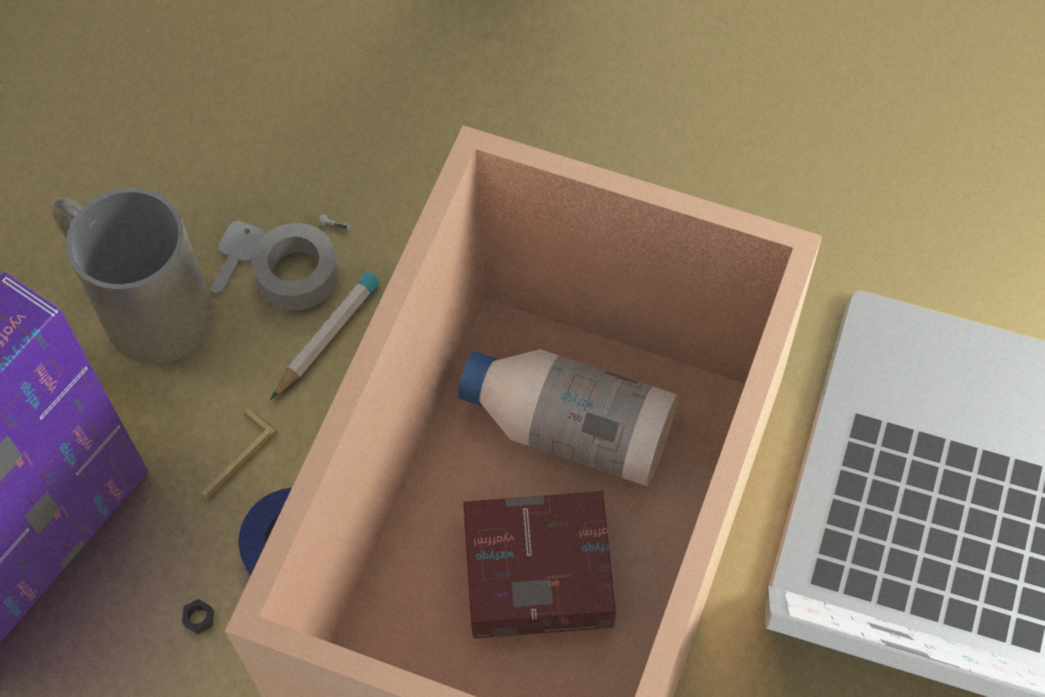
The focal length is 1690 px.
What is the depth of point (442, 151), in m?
1.105
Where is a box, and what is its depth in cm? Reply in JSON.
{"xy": [539, 565], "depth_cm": 94.3}
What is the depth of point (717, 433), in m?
1.008
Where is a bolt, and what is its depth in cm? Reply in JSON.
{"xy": [325, 221], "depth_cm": 107.7}
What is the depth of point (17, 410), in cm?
84.0
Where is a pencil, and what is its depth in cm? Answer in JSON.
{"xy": [327, 331], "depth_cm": 103.5}
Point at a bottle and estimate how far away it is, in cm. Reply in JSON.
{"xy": [573, 410], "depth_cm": 95.8}
